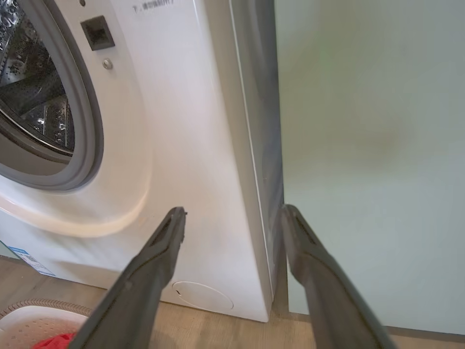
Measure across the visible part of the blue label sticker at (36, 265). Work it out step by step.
Actual span ≈ 12.3 cm
Opposite edges: (11, 246), (52, 277)
Apparent span = √((52 - 11)² + (277 - 246)²) = 51 px
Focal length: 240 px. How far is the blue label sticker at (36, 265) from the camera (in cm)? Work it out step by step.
Depth = focal length · actual span / apparent span = 240 · 12.3 / 51 = 57.9 cm
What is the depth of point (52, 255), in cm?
48.2
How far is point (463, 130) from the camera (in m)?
0.15
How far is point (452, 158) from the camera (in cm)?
16.6
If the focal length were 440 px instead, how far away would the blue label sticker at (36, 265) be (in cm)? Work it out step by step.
Depth = focal length · actual span / apparent span = 440 · 12.3 / 51 = 106.1 cm
